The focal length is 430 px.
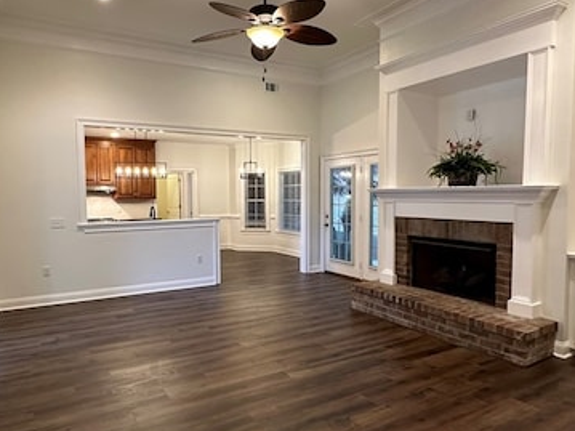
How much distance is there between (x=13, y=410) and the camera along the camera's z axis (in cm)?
269

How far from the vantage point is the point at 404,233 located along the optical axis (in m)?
5.26

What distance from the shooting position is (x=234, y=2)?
4.66 meters

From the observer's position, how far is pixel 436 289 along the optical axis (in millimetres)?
5173

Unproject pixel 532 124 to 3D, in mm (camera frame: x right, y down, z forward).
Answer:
(2145, -807, 4028)

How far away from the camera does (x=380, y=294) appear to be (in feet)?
16.2

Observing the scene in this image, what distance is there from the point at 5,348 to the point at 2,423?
4.80 ft

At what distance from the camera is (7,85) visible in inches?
192

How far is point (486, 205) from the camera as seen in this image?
4394 mm

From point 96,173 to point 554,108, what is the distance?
855 centimetres

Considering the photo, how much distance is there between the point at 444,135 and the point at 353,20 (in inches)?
71.1

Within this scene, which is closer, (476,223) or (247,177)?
(476,223)

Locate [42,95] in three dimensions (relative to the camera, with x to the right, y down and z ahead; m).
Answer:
(-3.07, -1.49, 5.10)

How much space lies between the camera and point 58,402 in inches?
111

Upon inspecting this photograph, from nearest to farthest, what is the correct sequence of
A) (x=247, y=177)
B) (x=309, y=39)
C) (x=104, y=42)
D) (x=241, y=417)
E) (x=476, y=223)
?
(x=241, y=417)
(x=309, y=39)
(x=476, y=223)
(x=104, y=42)
(x=247, y=177)

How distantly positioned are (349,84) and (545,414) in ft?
17.4

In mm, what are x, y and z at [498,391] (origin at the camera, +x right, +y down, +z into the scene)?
(1497, 1271, 3221)

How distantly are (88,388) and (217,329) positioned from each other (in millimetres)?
1562

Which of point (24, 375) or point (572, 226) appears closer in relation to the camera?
point (24, 375)

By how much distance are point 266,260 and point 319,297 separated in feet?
10.6

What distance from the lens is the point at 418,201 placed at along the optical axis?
198 inches

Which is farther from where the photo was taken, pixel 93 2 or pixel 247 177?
pixel 247 177

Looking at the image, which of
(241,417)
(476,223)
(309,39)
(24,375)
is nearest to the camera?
(241,417)
